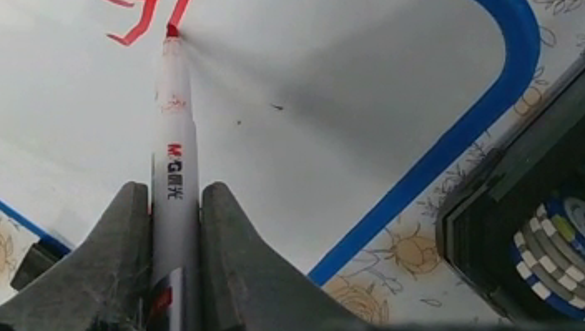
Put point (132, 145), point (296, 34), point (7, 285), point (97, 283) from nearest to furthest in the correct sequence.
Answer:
point (97, 283), point (296, 34), point (132, 145), point (7, 285)

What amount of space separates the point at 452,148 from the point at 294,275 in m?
0.085

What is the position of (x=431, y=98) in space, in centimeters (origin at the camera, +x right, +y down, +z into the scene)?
(3.0, -1.5, 16.6)

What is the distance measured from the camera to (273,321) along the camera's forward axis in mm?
81

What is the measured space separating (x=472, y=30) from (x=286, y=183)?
0.075m

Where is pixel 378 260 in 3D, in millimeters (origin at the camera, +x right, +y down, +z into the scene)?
(36, 41, 328)

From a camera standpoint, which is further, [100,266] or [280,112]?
[280,112]

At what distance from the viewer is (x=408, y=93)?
168mm

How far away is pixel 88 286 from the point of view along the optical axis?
0.292ft

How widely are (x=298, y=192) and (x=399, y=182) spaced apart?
31 mm

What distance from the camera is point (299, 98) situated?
18.2 centimetres

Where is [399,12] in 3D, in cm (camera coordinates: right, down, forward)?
(2.2, -3.2, 15.4)

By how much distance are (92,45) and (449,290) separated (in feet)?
0.652

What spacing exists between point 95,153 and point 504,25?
0.144m

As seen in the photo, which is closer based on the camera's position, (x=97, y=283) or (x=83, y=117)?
(x=97, y=283)

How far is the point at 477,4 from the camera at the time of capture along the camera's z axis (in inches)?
5.74

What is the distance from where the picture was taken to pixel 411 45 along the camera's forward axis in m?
0.158

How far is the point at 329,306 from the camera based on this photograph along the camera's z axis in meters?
0.088

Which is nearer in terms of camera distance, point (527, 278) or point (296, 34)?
point (296, 34)

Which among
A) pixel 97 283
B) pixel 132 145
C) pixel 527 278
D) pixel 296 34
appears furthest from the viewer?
pixel 527 278

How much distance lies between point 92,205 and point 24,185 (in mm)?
34

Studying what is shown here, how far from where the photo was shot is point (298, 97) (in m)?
0.182

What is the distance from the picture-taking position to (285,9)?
16.4cm
